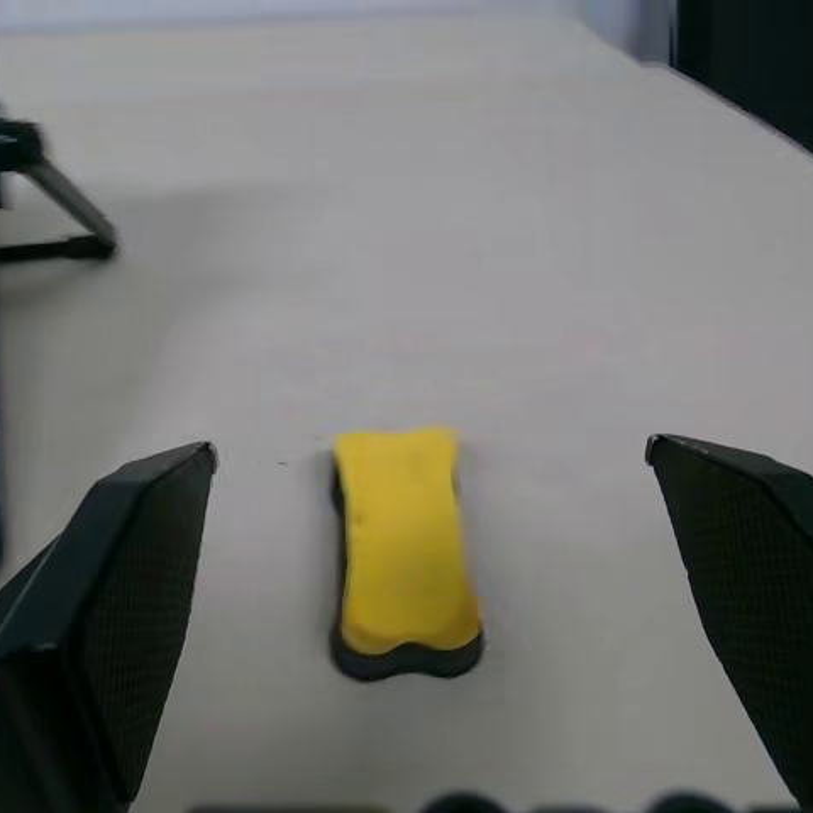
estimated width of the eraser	3.3 centimeters.
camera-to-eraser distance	18.2 centimeters.
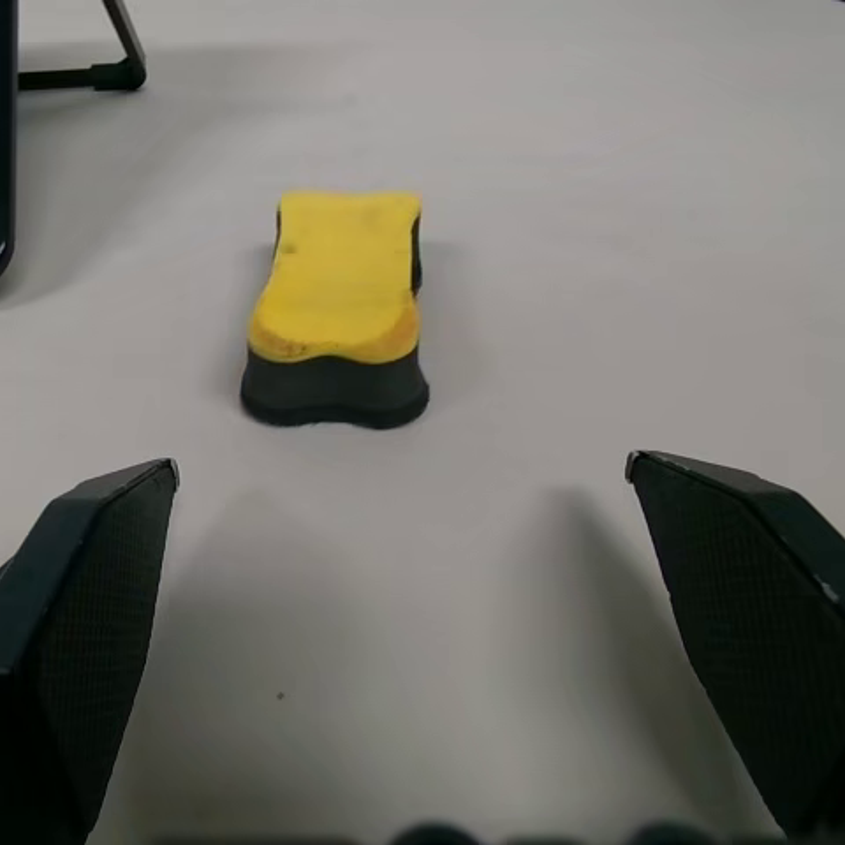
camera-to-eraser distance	13.0 centimeters.
